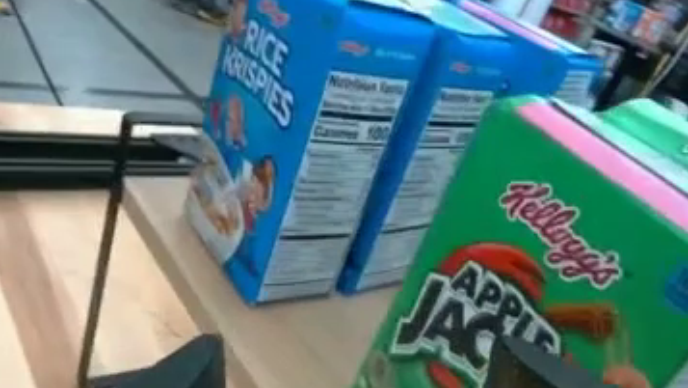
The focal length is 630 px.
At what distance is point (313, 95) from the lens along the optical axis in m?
0.221

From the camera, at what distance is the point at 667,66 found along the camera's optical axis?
2.788m

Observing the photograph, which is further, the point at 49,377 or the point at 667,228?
the point at 49,377

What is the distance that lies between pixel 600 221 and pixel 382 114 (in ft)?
0.383

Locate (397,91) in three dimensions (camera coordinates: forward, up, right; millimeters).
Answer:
(236, 37, 19)

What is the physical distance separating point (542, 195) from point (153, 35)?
12.984 ft

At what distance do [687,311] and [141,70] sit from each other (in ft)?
11.081

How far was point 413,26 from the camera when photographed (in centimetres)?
22.8

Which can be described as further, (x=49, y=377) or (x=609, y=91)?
(x=609, y=91)

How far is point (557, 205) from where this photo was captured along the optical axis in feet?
0.460

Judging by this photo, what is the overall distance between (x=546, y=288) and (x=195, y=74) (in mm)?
3495

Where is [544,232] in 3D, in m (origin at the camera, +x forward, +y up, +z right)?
(0.142, -0.009, 0.044)

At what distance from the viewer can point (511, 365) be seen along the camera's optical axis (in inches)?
3.76

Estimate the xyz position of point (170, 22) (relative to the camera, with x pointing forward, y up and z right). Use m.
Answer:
(4.162, 1.117, -1.146)

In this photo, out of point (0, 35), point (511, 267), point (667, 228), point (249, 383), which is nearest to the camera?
point (667, 228)

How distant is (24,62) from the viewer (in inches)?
111.06

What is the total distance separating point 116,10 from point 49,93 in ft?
4.933

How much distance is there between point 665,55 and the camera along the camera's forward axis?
2.852 m

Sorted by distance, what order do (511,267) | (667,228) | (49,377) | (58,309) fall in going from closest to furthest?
(667,228)
(511,267)
(49,377)
(58,309)

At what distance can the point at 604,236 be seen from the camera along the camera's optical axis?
13.2 centimetres

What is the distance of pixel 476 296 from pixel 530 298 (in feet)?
0.049

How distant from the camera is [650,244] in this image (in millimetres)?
125

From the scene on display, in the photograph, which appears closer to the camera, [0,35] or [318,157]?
[318,157]
